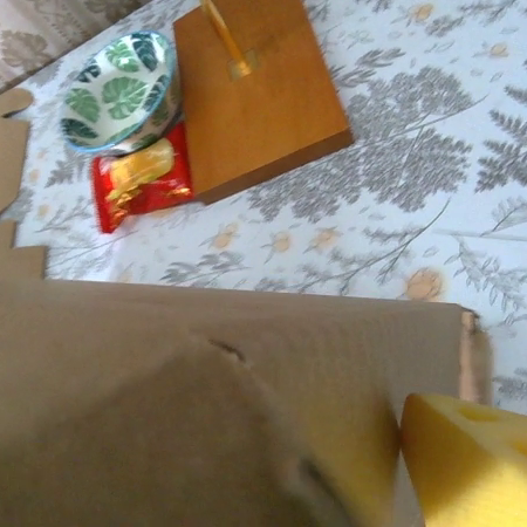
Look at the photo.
**Were the red snack packet @ (x=125, y=187) exchanged with an item placed at the very middle of the picture, in which direction, right or left, would the red snack packet @ (x=125, y=187) be carried?**
right

**After mirroring the image left-to-right, is the red snack packet @ (x=125, y=187) on the left or right side?**
right

**Bucketing x into two bins where bin 0 is the right half, which does the leaf-patterned bowl @ (x=122, y=102) fall in, column 1 or column 0?**
column 1

**If the image is split into two equal columns numbered 0 and 1 from the right, which holds the leaf-patterned bowl @ (x=122, y=102), column 0 or column 1?**
column 1

